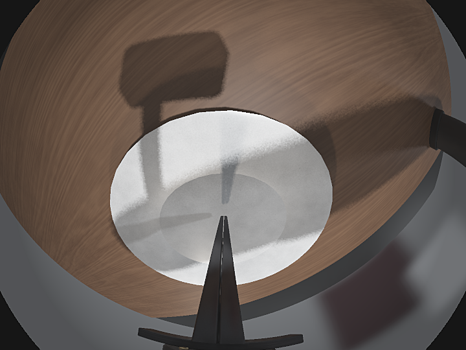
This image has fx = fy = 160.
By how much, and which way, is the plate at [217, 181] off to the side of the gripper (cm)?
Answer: 0.5 centimetres left.
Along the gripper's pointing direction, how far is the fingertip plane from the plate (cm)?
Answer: Still 1.1 centimetres.
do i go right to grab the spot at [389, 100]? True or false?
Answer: True
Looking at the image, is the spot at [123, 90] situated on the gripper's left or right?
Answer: Looks like left.
